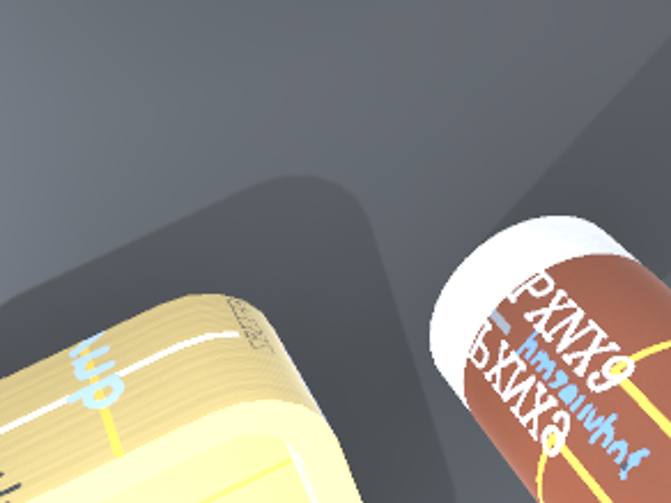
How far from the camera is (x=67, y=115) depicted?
7.17 inches

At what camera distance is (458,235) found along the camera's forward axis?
225 mm

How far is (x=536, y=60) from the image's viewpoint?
0.691 feet

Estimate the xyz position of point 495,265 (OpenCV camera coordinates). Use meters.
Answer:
(0.030, 0.003, 0.223)

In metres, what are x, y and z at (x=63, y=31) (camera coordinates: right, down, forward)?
(-0.042, -0.034, 0.175)

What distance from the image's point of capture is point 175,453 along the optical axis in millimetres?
184

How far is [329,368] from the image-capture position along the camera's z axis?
0.755 feet

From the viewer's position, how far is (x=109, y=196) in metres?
0.192

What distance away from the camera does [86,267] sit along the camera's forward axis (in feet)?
0.648

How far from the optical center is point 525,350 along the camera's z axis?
0.681 feet

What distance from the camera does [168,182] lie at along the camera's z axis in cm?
19.5

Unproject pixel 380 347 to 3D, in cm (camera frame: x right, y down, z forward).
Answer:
(0.9, 1.9, 23.2)
